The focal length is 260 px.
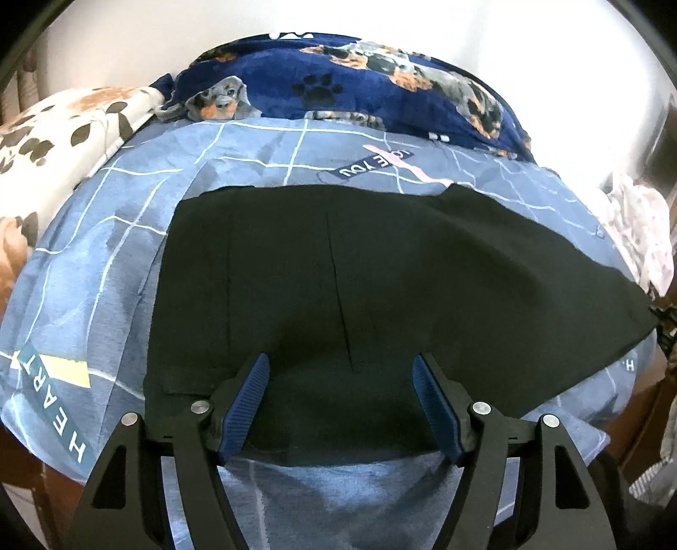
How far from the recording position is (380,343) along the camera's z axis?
0.450 ft

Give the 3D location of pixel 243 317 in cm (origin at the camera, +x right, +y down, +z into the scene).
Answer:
(-5.1, 1.7, 13.2)

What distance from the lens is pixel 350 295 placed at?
148 millimetres

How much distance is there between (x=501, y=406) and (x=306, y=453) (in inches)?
4.70

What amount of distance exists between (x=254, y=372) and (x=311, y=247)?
3.39 inches

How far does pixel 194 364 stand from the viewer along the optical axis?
11.4 cm

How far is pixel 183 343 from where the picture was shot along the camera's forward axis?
11.7 cm

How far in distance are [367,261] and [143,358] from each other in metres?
0.149

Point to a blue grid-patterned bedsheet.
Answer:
(105,262)

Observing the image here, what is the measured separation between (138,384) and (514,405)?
22.7 centimetres

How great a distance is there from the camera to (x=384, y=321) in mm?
144

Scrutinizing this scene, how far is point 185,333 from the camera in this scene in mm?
120

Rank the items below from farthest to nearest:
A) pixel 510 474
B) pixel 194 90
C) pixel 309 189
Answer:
pixel 194 90, pixel 309 189, pixel 510 474

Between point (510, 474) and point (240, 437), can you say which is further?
point (510, 474)

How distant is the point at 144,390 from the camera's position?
10.0 centimetres

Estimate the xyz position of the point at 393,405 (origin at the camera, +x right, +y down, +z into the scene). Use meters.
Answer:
(0.027, 0.061, 0.121)

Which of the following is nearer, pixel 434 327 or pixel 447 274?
pixel 434 327

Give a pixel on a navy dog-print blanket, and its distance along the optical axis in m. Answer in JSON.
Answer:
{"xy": [339, 85], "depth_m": 0.318}

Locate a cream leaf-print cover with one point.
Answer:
(50, 140)

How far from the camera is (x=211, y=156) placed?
0.263m
